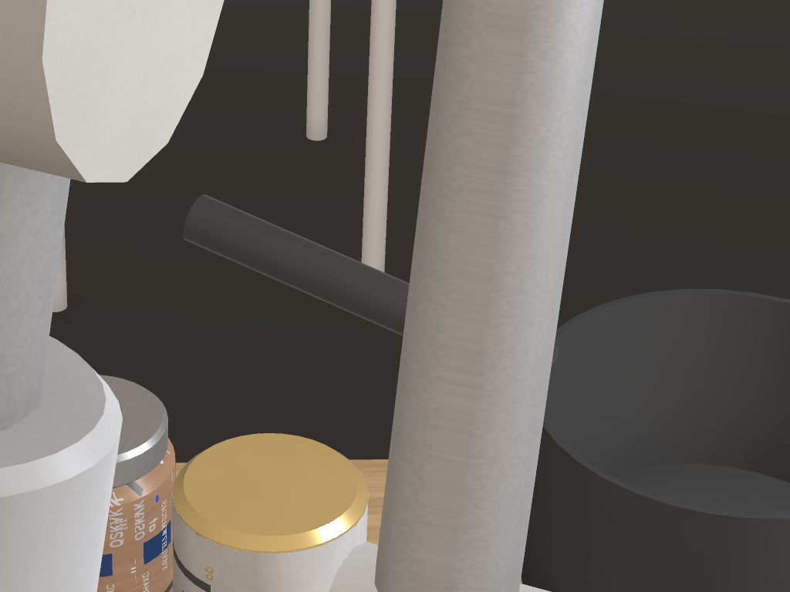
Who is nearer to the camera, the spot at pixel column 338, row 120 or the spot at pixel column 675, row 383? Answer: the spot at pixel column 675, row 383
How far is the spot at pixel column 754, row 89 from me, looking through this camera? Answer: 11.3 ft
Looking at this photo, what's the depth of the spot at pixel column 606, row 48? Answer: 11.6 ft
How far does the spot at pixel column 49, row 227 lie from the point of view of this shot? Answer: 1.2 ft
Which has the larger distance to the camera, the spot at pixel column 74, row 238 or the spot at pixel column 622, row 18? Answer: the spot at pixel column 622, row 18
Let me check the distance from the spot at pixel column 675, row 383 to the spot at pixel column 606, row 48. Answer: 8.1 ft
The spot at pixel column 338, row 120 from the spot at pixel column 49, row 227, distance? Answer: 9.7 ft
